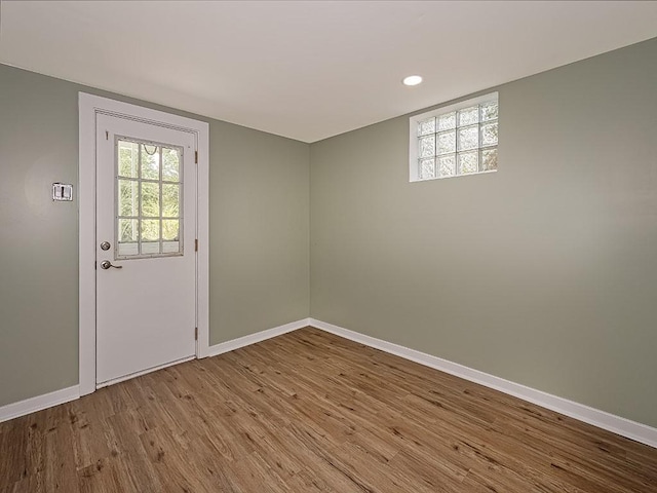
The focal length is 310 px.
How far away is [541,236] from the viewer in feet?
7.45

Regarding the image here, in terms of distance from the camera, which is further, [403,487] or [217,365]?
[217,365]

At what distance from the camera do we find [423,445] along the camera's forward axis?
1.89m

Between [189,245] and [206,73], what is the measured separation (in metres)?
1.57

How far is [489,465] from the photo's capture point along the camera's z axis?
1.72 meters

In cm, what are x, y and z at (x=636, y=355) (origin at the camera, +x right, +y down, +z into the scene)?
(194, 69, 193)

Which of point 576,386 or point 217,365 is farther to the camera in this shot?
point 217,365

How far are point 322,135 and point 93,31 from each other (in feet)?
7.75

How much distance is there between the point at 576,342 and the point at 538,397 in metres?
0.51

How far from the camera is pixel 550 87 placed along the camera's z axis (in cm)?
221

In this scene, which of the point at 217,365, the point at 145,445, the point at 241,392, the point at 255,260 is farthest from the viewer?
the point at 255,260

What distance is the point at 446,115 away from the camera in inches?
113

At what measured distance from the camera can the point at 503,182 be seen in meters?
2.45

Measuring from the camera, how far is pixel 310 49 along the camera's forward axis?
194 centimetres

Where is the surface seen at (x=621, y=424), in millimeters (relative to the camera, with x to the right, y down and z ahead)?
(1878, 1141, 1971)

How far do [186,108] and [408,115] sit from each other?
2.13 metres

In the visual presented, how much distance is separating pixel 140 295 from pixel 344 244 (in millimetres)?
2157

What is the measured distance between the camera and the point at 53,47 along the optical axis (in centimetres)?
192

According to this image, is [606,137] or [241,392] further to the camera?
[241,392]

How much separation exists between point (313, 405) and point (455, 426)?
100cm

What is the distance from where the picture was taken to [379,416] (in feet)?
7.14

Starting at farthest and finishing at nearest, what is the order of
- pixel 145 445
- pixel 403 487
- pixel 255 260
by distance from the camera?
pixel 255 260 → pixel 145 445 → pixel 403 487

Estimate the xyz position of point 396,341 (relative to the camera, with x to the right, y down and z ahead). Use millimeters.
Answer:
(717, 998, 3230)
